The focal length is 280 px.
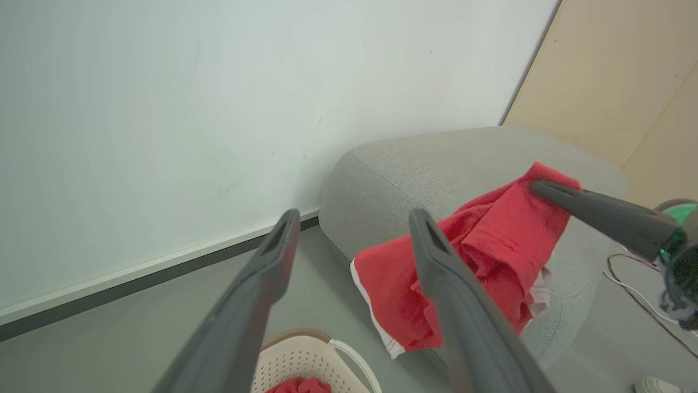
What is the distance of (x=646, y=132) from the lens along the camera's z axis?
1.045 meters

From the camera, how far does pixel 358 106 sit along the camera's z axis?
0.744m

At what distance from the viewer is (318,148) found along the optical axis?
2.367ft

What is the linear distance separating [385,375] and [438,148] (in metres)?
0.523

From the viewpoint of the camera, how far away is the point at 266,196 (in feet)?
2.233

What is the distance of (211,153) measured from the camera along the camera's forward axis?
21.21 inches

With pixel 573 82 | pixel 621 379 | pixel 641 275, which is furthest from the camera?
pixel 573 82

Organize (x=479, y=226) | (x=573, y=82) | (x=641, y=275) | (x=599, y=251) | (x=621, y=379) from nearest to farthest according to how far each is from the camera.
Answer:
(x=479, y=226), (x=599, y=251), (x=621, y=379), (x=641, y=275), (x=573, y=82)

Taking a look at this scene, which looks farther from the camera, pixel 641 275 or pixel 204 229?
pixel 641 275

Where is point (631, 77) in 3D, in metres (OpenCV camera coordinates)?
(1.141, -0.485, 1.051)

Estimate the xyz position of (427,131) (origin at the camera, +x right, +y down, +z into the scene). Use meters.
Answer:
(0.295, -0.246, 1.036)

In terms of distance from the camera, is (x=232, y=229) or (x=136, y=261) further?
(x=232, y=229)

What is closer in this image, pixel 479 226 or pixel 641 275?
pixel 479 226

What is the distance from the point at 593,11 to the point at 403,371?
156.6 centimetres

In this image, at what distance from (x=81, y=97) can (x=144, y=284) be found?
38.3 cm

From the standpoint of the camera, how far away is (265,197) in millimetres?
684

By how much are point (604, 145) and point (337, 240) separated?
1.300m

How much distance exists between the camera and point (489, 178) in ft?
1.900

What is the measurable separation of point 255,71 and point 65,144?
316 millimetres

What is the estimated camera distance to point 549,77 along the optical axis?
1270mm

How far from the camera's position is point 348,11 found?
23.17 inches

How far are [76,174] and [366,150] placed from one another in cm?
52.0

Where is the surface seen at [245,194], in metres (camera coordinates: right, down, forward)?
(-0.240, -0.005, 0.638)
